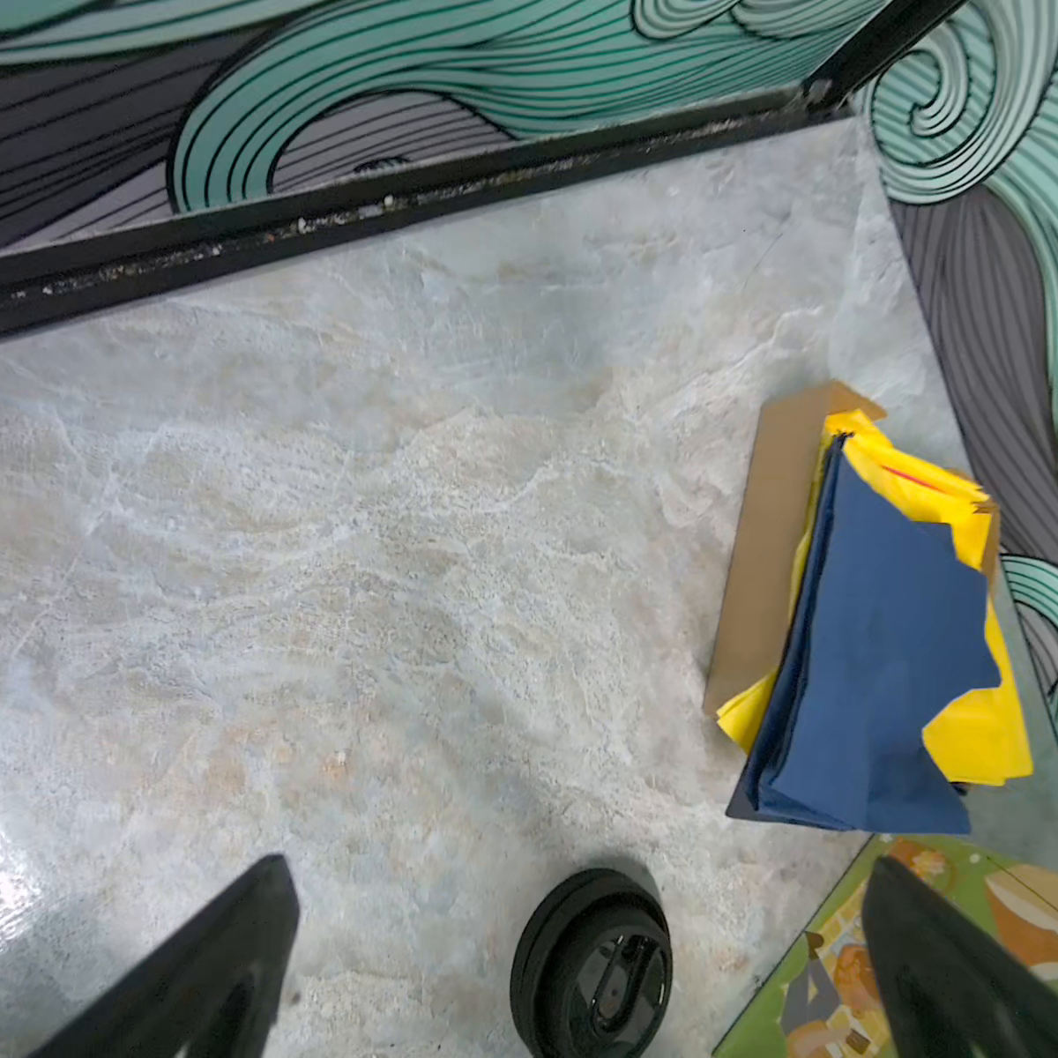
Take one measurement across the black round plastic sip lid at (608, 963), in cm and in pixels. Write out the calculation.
True size ~ 8.3 cm
Opposite edges: (513, 963), (670, 963)
Size in pixels = 670 - 513 = 157 px
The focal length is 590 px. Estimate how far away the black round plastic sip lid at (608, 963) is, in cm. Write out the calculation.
Distance = focal length * true size / size in pixels = 590 * 8.3 / 157 = 31.2 cm
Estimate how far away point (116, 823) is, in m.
0.226
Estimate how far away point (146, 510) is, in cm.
23.7
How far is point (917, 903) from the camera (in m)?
0.082
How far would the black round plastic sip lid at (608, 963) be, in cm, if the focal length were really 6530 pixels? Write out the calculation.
Distance = focal length * true size / size in pixels = 6530 * 8.3 / 157 = 345.2 cm
